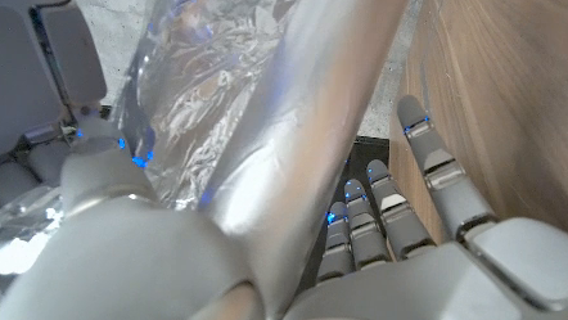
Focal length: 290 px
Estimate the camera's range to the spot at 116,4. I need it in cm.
90
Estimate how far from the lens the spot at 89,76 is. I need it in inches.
6
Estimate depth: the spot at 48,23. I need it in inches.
6
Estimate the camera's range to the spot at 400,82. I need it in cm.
76
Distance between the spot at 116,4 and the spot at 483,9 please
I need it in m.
0.93
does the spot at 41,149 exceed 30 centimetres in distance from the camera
no
